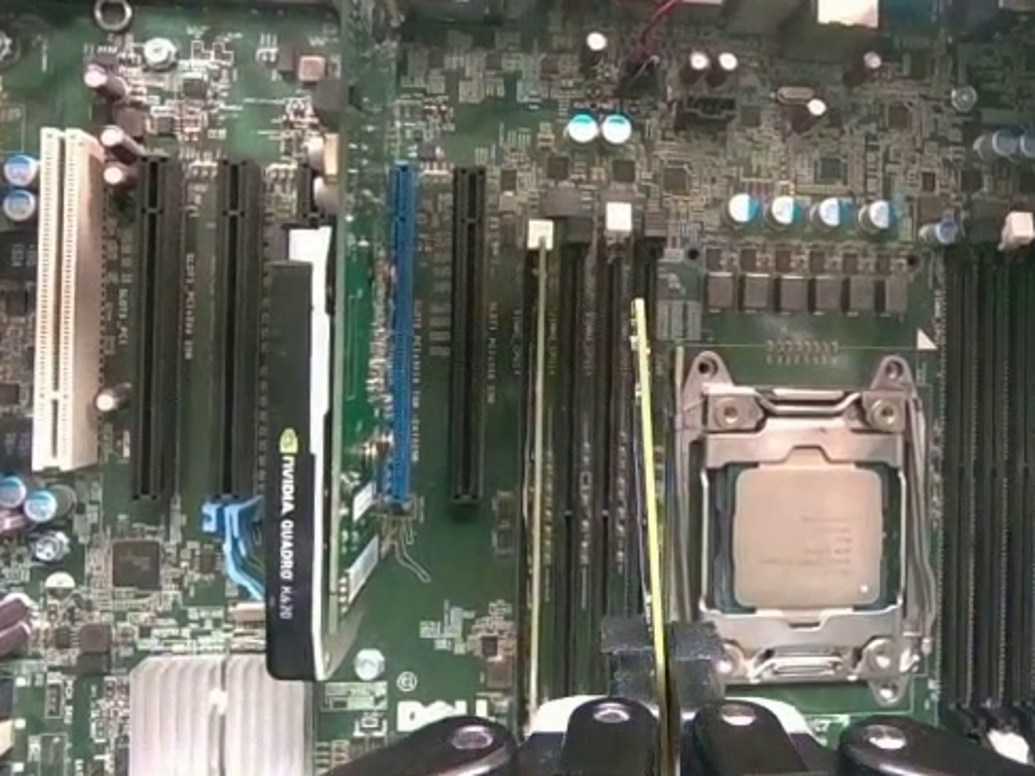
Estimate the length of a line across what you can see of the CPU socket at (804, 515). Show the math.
Physical size ≈ 8.3 cm
Edges: (799, 681), (808, 389)
Apparent size = √((808 − 799)² + (681 − 389)²) = 292 px
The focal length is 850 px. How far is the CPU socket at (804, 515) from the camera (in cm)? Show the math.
Distance from the camera = focal length × physical size ÷ apparent size = 850 × 8.3 ÷ 292 = 24.2 cm
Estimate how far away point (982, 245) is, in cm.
24.0
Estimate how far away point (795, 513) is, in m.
0.237
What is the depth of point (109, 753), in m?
0.221
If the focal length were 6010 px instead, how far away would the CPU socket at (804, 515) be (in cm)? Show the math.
Distance from the camera = focal length × physical size ÷ apparent size = 6010 × 8.3 ÷ 292 = 170.8 cm
